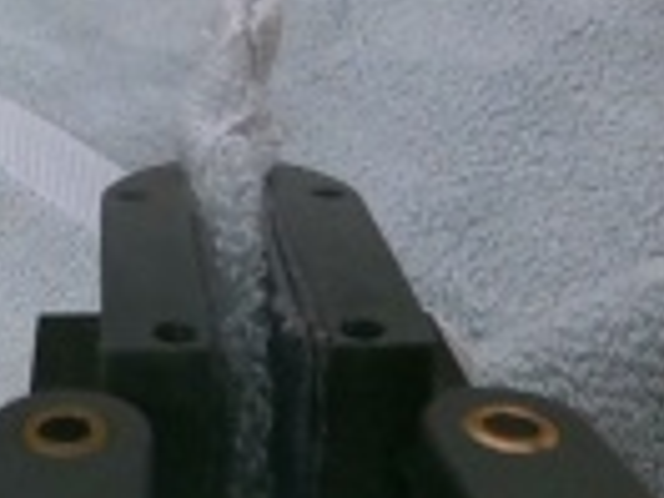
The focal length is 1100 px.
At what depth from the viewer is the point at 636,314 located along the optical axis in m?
0.210

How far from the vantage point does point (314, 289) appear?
9.3cm

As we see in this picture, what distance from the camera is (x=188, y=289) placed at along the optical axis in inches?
3.64

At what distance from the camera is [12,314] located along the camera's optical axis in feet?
0.805

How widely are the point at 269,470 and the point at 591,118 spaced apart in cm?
18.5

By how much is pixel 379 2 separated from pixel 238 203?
193 mm

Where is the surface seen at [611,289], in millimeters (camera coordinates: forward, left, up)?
(215, -50, -7)

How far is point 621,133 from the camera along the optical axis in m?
0.259

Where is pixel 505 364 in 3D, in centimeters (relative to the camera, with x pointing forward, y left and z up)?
(20.7, -3.0, -2.1)

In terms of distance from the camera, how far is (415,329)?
88 millimetres

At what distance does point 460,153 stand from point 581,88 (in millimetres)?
34

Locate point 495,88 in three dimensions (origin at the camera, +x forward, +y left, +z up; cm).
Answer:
(27.3, -3.8, 3.9)

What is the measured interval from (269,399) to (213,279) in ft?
0.043

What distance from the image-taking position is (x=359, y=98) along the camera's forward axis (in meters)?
0.277

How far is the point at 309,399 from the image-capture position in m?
0.088

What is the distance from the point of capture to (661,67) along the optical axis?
0.889 ft
